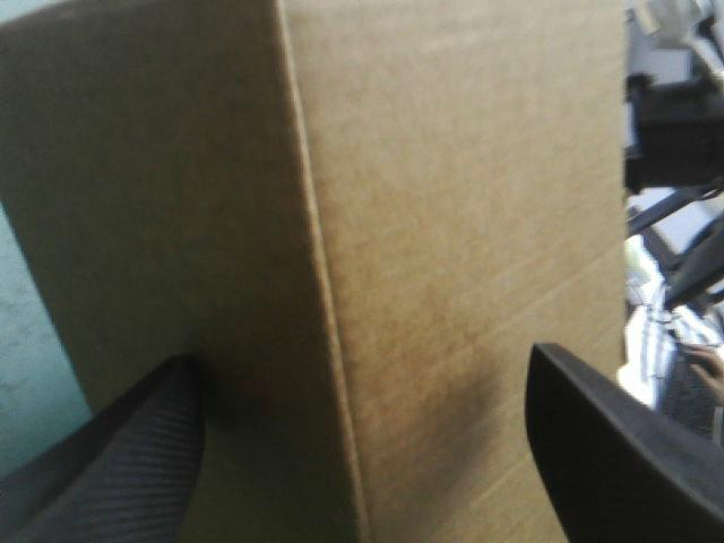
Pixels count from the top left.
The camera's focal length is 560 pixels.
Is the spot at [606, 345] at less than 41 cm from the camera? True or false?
True

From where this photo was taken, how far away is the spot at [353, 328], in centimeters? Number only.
9.4

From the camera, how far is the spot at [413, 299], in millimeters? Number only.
105

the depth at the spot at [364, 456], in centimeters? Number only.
10.0

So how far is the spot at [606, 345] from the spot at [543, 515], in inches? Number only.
2.0

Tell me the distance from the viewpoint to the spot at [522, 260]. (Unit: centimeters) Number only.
13.0

